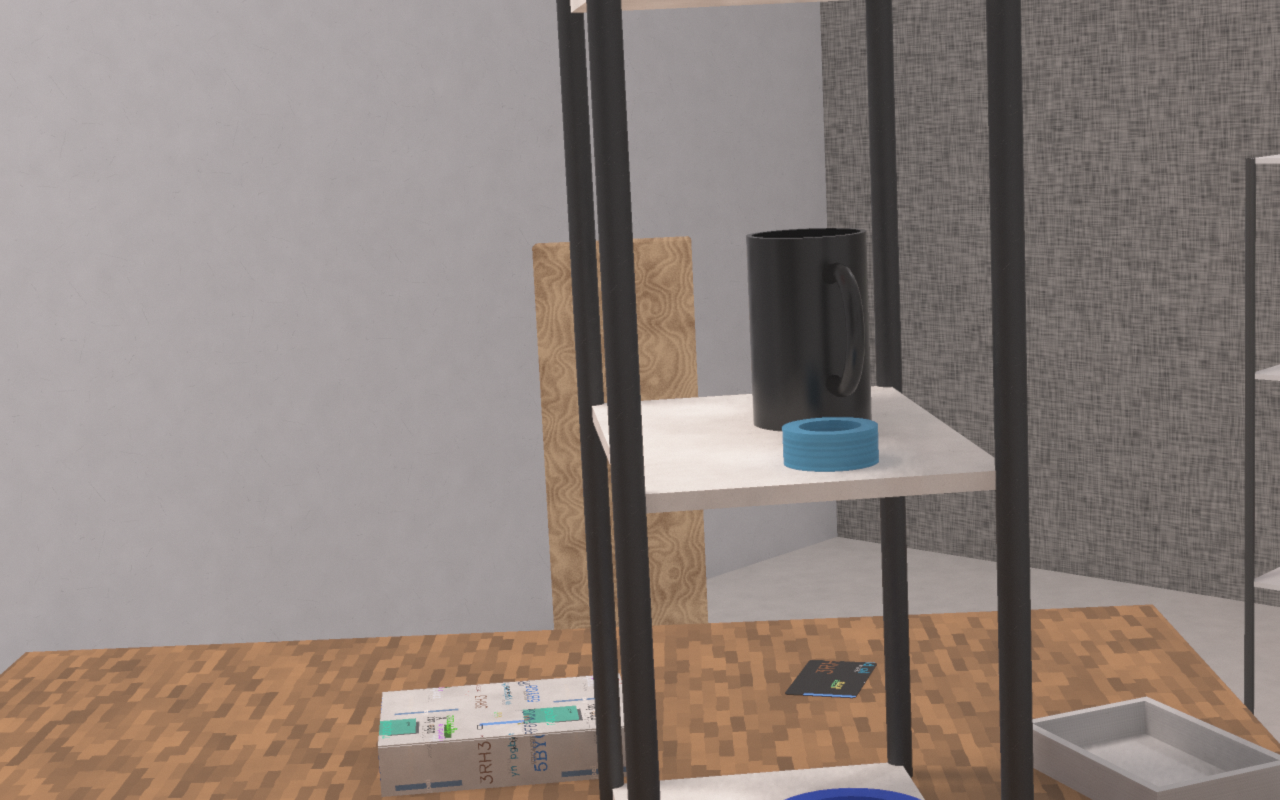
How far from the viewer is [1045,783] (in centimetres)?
123.6

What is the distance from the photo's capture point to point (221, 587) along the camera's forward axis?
4.094 metres

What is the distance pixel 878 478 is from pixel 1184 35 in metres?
3.998

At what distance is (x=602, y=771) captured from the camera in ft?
4.061

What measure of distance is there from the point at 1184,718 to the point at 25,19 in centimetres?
299.6

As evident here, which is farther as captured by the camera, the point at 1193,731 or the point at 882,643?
the point at 882,643

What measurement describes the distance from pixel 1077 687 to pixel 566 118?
587mm

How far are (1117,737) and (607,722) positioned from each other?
35.0 cm

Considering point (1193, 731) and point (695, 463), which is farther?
point (1193, 731)

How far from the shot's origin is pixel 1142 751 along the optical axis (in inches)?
50.24

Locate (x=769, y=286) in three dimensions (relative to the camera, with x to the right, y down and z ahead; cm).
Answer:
(7.2, -6.3, 107.0)

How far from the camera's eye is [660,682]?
1483 millimetres

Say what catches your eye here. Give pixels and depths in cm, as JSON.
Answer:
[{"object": "mug", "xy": [808, 325], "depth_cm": 106.4}, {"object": "card", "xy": [831, 679], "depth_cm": 146.7}]

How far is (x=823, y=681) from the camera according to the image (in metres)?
1.463

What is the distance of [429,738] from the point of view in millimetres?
1275

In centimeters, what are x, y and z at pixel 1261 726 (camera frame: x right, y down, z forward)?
(42.5, 22.3, 132.1)

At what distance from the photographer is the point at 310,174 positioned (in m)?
4.177

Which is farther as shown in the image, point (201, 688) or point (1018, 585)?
point (201, 688)
